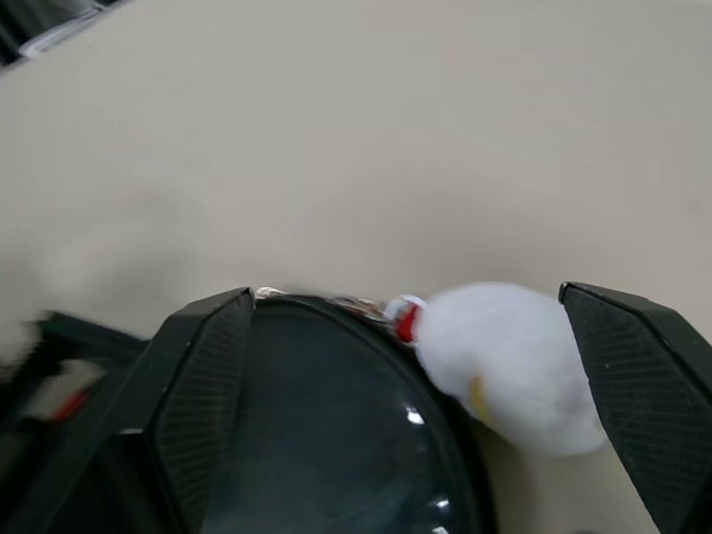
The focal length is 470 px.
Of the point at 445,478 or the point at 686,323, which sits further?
the point at 445,478

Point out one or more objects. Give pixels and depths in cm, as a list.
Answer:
- white plush charm [506, 365]: 13.0 cm

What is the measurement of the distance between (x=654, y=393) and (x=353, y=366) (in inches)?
4.08

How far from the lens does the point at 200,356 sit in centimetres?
7.3

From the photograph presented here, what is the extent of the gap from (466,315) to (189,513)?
9.8cm

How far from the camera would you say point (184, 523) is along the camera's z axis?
0.066 m

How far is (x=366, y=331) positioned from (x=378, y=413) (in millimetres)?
33

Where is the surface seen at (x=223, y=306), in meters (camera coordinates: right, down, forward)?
(-0.024, 0.007, 0.086)

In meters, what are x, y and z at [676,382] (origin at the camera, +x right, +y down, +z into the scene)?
(0.046, 0.016, 0.067)

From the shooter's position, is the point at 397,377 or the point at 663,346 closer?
the point at 663,346

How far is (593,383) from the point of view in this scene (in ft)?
0.302

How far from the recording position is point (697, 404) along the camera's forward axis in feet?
0.206

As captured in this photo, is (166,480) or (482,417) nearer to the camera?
(166,480)

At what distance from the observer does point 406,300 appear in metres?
0.178

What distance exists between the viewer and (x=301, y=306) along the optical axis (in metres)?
0.183

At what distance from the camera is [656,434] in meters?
0.072

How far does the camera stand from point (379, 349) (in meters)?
0.165

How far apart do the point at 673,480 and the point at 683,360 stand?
0.018 meters
